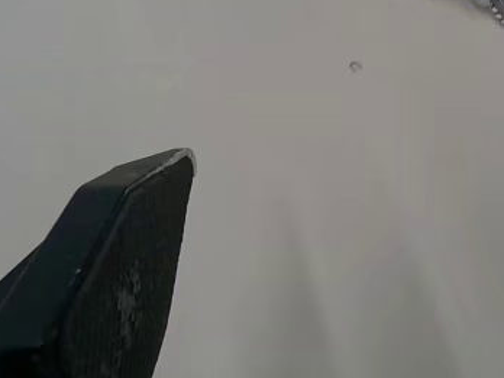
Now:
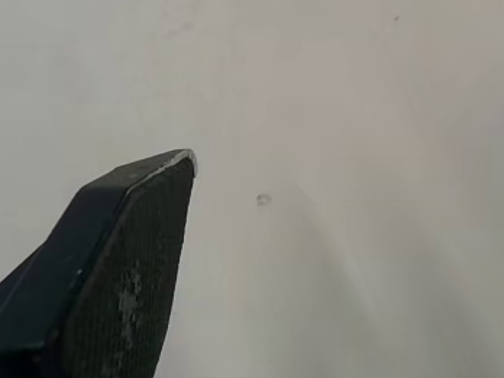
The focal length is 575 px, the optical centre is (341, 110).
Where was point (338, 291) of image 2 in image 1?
[409, 143]
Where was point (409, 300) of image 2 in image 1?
[470, 159]
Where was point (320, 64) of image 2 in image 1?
out of view
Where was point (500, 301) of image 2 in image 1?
out of view
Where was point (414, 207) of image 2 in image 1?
[486, 92]
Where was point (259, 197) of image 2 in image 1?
[353, 62]
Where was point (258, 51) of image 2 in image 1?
out of view
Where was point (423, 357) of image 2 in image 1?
[476, 203]
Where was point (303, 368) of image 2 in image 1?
[371, 194]
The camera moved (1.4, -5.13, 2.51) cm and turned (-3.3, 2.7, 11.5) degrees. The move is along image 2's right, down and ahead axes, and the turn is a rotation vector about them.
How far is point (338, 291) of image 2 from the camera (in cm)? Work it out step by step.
In image 1: (409, 143)
Lens distortion: small
Corrected for the turn = (409, 143) rotated by (3.3, -2.7, -11.5) degrees = (384, 99)
Shift in y = 99 - 291 = -192 px
Pixels from centre = 99 - 110 = -11 px
Depth = (focal length * move down - pixels from centre * move ahead) / shift = (575 * (-5.13) - (-11) * 2.51) / (-192) = (-2949.75 - (-27.61)) / (-192) = -2922.14 / (-192) = 15.2 cm
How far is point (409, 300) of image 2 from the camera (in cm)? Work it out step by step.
In image 1: (470, 159)
Lens distortion: small
Corrected for the turn = (470, 159) rotated by (3.3, -2.7, -11.5) degrees = (446, 102)
Shift in y = 102 - 300 = -198 px
Pixels from centre = 102 - 110 = -8 px
Depth = (focal length * move down - pixels from centre * move ahead) / shift = (575 * (-5.13) - (-8) * 2.51) / (-198) = (-2949.75 - (-20.08)) / (-198) = -2929.67 / (-198) = 14.8 cm
